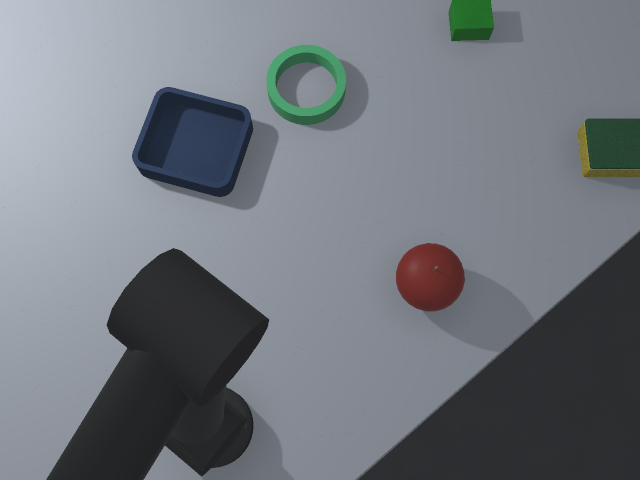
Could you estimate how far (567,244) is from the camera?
32.84 inches

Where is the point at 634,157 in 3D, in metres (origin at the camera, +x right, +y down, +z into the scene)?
(0.368, -0.097, 0.830)

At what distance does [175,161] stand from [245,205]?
0.337 ft

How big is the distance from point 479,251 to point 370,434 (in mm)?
246

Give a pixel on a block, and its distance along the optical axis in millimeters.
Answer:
[470, 20], 887 millimeters

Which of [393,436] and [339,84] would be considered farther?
[339,84]

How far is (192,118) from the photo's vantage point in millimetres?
877

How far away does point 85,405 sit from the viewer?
78.3 cm

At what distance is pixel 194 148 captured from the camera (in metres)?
0.866

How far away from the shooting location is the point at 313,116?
857 millimetres

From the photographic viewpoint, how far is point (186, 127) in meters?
0.874

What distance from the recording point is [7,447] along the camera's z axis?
77.0cm

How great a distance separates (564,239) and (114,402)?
23.60 inches

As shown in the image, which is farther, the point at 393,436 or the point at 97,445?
the point at 393,436

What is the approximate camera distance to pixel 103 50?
907 millimetres

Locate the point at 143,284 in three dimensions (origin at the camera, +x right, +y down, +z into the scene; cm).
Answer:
(-10.0, 2.5, 40.1)

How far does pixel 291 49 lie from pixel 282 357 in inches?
14.88
